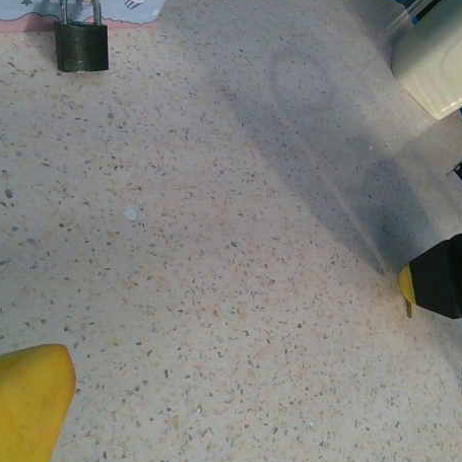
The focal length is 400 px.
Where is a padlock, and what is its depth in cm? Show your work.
Pixel: (82, 43)
Opposite edges: (55, 26), (106, 26)
Span in the image = 106 - 55 = 51 px
True span ~ 3.0 cm
Distance = focal length * true span / span in the image = 400 * 3.0 / 51 = 23.5 cm
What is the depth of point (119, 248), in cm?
22.6
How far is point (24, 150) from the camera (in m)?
0.216
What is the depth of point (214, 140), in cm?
30.7
